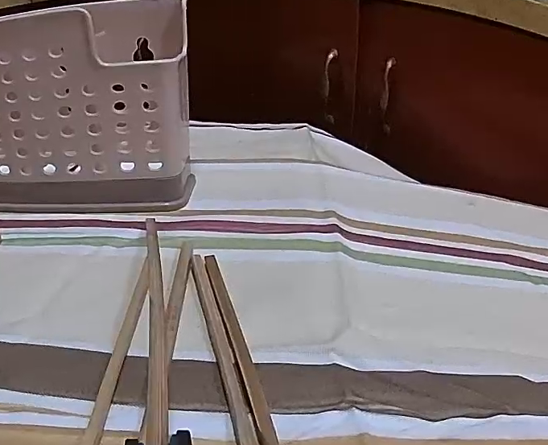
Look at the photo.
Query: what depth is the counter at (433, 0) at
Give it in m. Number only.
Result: 0.549
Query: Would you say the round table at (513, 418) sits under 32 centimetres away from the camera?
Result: yes
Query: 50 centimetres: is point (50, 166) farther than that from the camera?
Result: no
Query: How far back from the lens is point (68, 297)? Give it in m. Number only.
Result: 0.248
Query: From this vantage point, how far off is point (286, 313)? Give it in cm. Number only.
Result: 24.7
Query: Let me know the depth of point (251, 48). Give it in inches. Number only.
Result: 28.3
